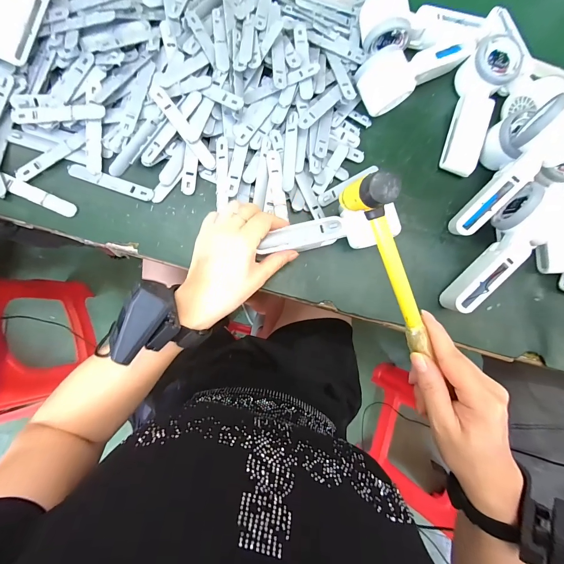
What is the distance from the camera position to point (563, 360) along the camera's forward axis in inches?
14.93

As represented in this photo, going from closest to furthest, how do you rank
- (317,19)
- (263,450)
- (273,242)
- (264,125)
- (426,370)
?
1. (263,450)
2. (426,370)
3. (273,242)
4. (264,125)
5. (317,19)

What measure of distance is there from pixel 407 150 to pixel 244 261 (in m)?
0.28

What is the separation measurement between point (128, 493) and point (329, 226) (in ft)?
0.89

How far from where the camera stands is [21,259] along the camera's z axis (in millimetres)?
1017

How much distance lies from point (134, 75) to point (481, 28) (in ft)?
1.48

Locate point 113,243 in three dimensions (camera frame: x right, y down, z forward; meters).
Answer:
(-0.187, -0.043, 0.324)

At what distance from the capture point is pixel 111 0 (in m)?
0.33

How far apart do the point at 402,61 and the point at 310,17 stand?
13.4cm

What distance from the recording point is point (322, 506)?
0.19 meters

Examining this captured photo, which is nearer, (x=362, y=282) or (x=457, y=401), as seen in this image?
(x=457, y=401)

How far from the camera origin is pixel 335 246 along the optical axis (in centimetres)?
34.9

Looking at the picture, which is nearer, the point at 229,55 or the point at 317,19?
the point at 229,55

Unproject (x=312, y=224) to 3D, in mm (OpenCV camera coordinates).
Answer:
(33, -61, 312)

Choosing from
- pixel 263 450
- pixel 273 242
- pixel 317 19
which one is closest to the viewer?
pixel 263 450

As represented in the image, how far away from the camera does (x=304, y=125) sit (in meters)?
0.34

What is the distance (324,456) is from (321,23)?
488 mm

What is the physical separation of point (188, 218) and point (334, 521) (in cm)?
30.7

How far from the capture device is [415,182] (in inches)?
15.31

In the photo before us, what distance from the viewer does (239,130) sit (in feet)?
1.10

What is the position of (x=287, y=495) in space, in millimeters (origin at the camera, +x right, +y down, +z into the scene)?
(4, 140, 192)

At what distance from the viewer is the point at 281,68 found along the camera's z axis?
33.8 cm
